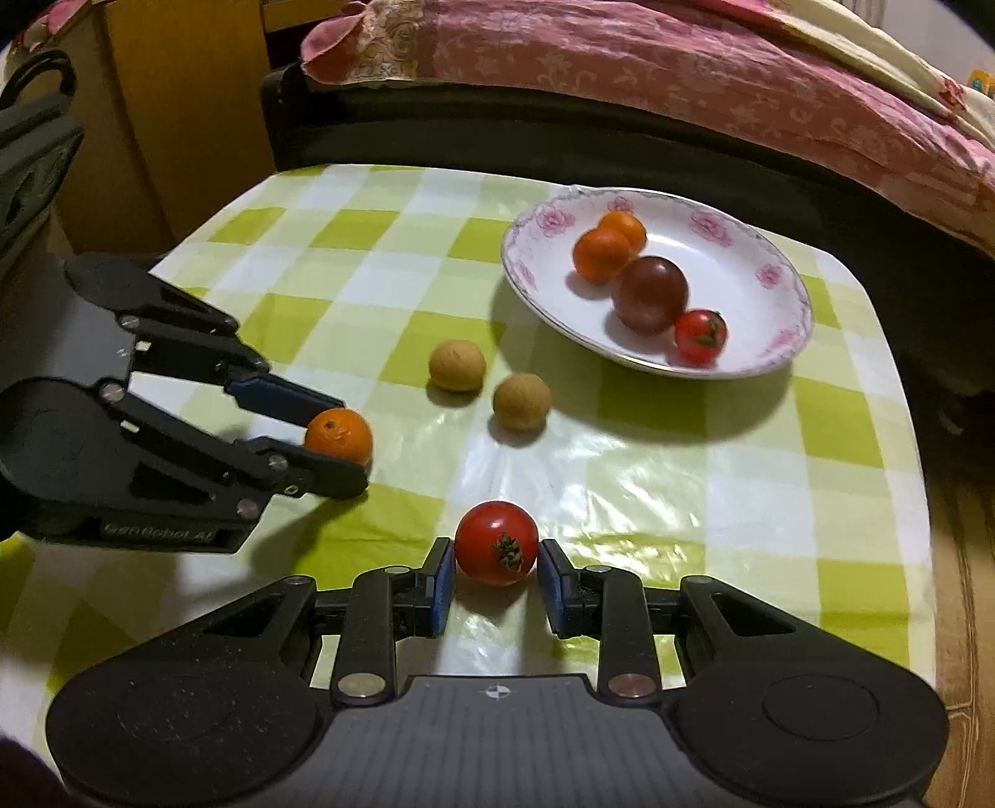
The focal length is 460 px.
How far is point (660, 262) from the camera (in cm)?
20.9
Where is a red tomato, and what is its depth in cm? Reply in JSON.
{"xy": [495, 542], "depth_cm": 13.6}
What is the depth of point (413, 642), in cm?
15.5
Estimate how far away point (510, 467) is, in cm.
19.8
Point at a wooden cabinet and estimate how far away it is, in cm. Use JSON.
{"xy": [167, 112], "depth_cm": 43.7}
